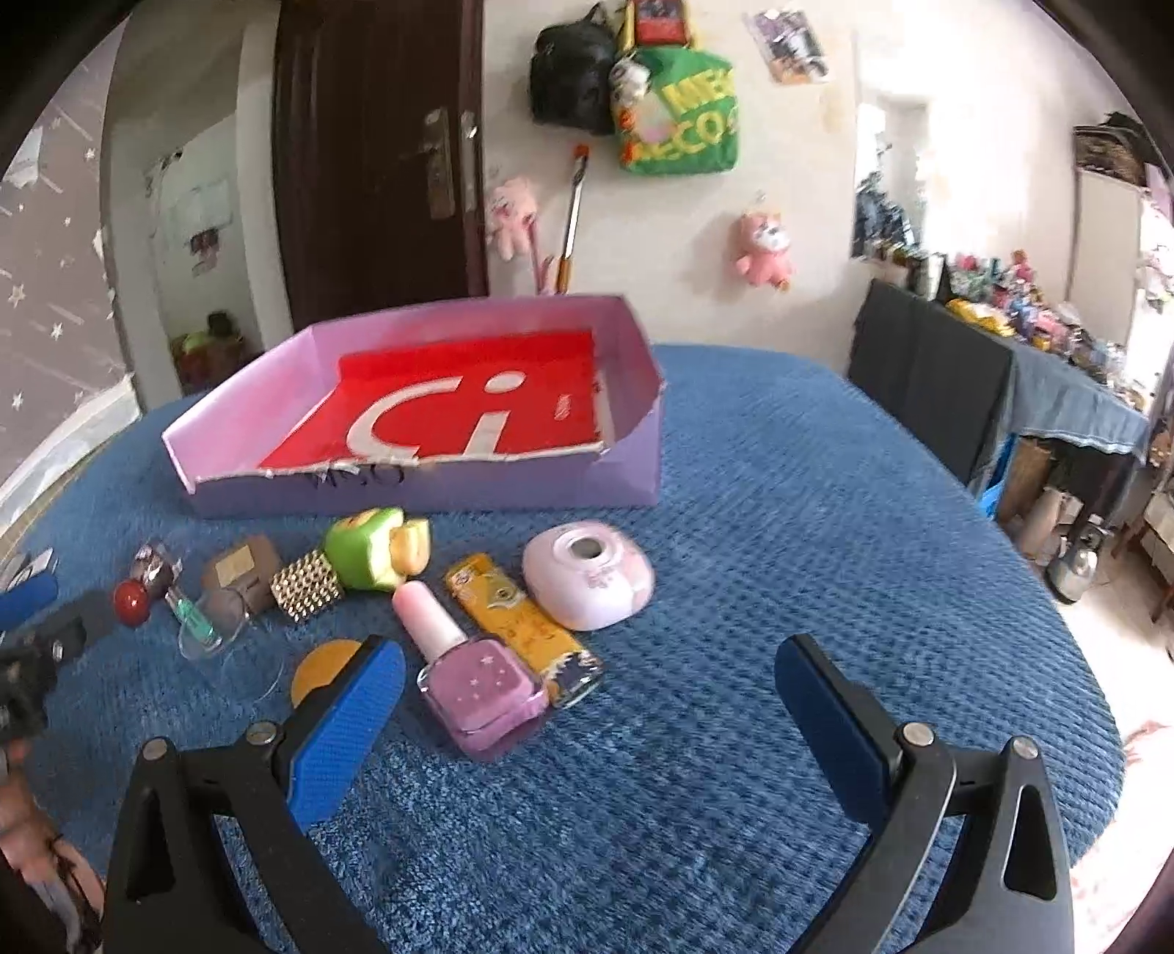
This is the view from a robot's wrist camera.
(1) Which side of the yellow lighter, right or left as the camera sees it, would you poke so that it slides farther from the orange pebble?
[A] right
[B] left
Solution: B
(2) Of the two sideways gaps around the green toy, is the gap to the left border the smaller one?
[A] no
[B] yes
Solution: B
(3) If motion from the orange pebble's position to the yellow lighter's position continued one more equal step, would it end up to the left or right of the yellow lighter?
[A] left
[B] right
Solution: B
